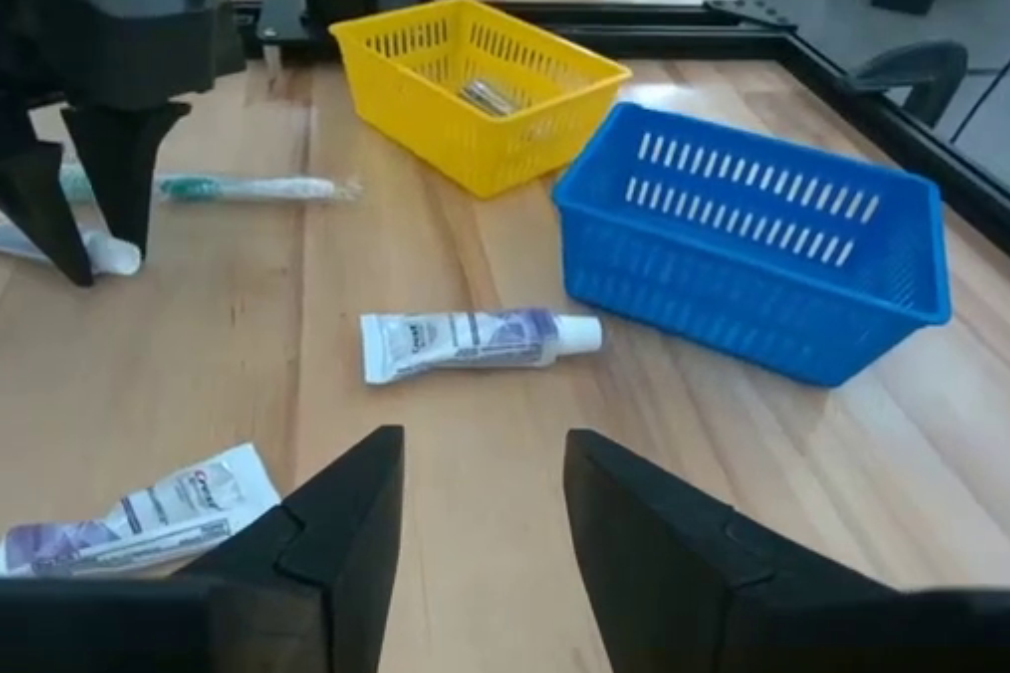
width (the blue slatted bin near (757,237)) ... 14.9 centimetres.
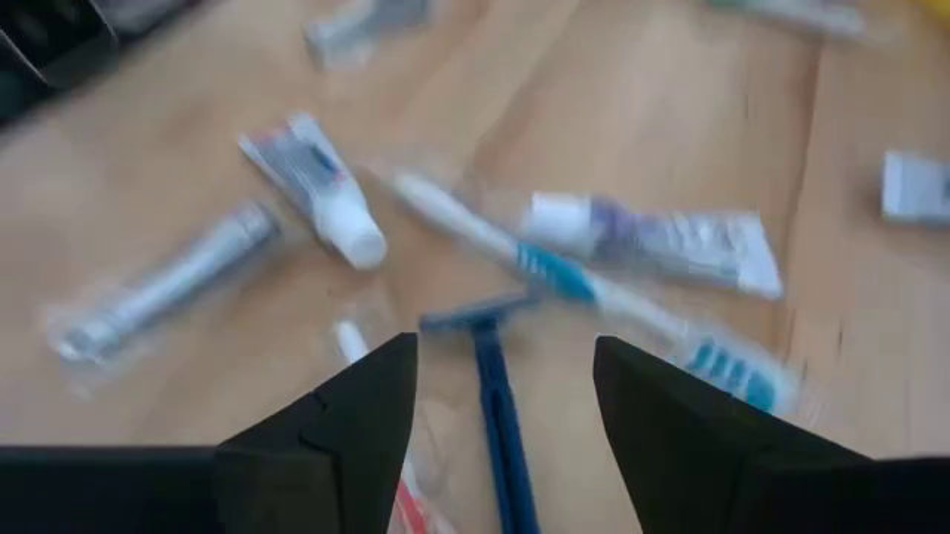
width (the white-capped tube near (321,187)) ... 2.4 centimetres.
